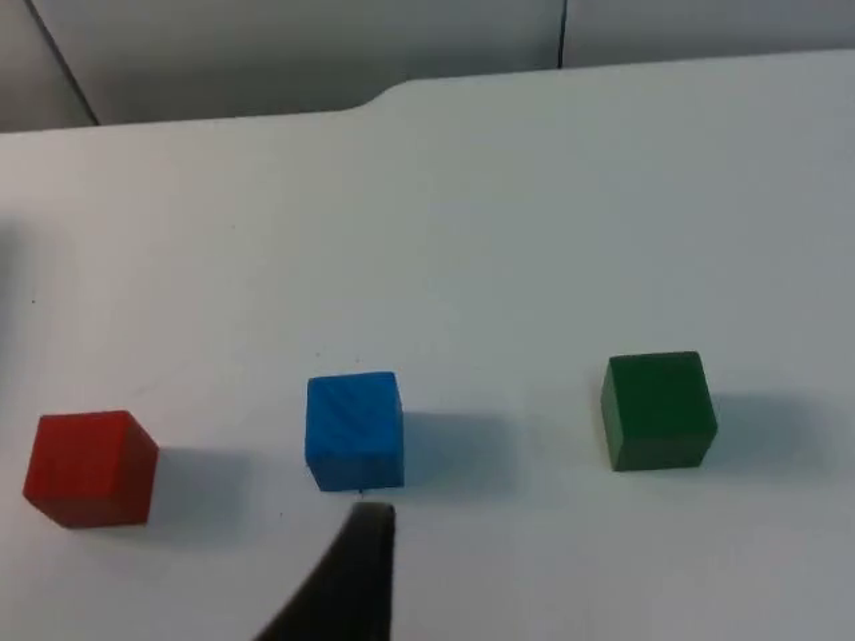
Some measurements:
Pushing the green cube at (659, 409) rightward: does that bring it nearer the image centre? No.
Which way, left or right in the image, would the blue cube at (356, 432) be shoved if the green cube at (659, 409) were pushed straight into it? Left.
